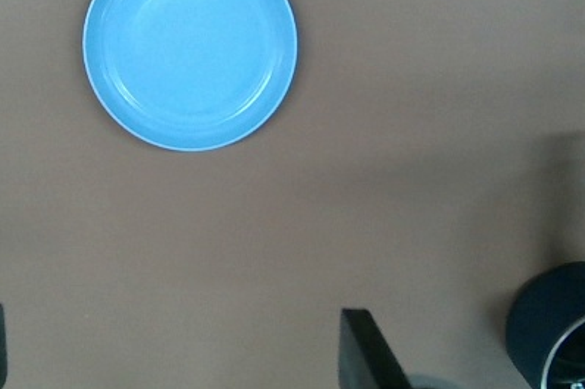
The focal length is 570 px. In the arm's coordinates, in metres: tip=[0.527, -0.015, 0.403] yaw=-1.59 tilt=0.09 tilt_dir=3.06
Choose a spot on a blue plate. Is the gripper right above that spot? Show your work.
Blue plate: at (191, 44)
Spot straight below the gripper: (202, 91)
Offset right in the picture ≈ -0.010 m
Offset up in the picture ≈ 0.046 m
Picture right, in the arm's axes = (cos(yaw), sin(yaw)) = (cos(-1.59), sin(-1.59)) = (-0.019, -1.000)
Picture up, in the arm's axes = (-sin(yaw), cos(yaw)) = (1.000, -0.019)
Move = offset right · picture right + offset up · picture up = -0.010 · (-0.019, -1.000) + 0.046 · (1.000, -0.019) = (0.046, 0.009) m
New position = tip + move = (0.527, -0.015) + (0.046, 0.009) = (0.573, -0.006) m
Length of the move = √(0.046² + 0.009²) = 0.047 m
Lined up (within 0.02 m)? 0.047 ≥ 0.02, so no
